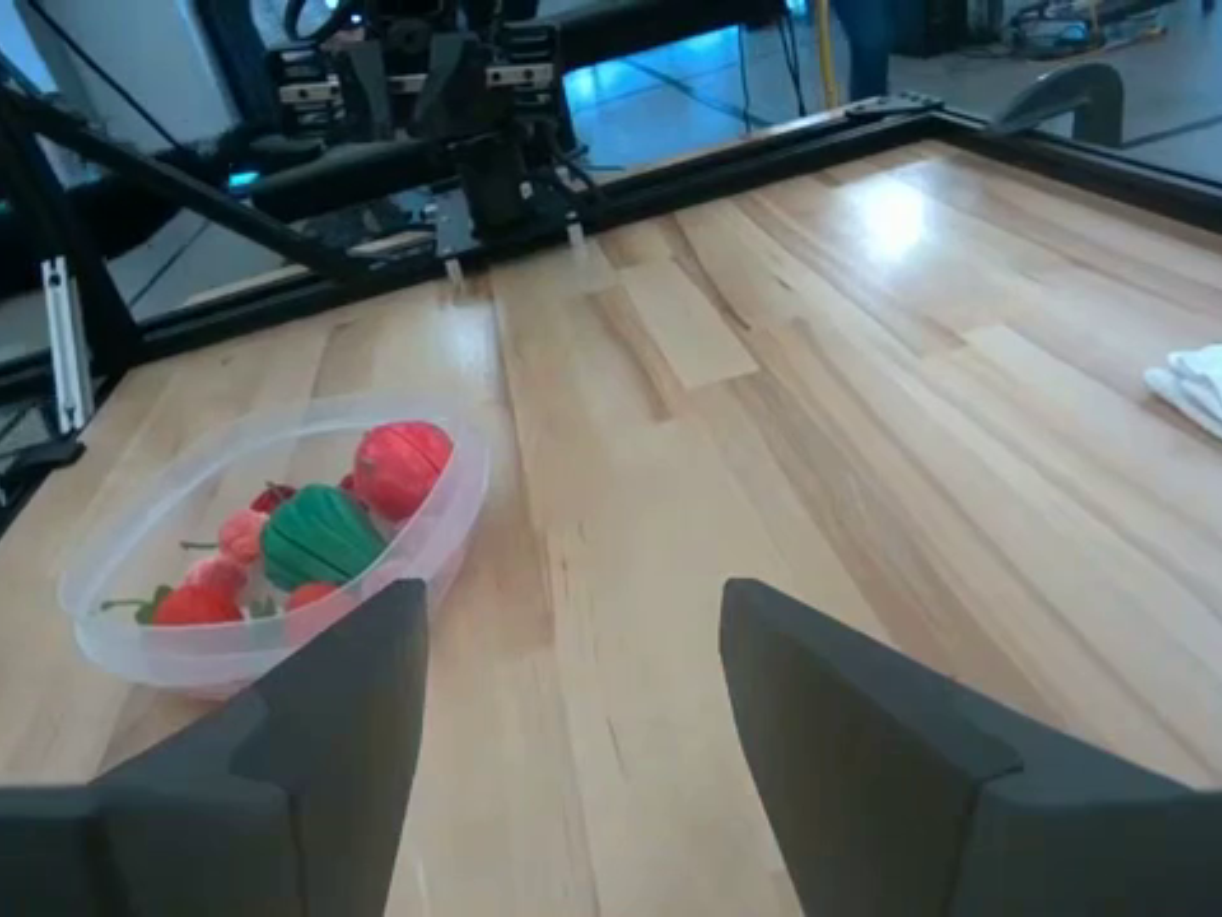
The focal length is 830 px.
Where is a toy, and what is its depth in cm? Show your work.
Pixel: (403, 454)
Edges: (370, 504), (423, 423)
Apparent span = √((423 - 370)² + (504 - 423)²) = 97 px
True span ≈ 4.4 cm
Distance from the camera = focal length · true span / apparent span = 830 · 4.4 / 97 = 37.6 cm
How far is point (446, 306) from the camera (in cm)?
65.0
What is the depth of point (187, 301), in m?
0.876
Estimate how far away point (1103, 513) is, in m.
0.290
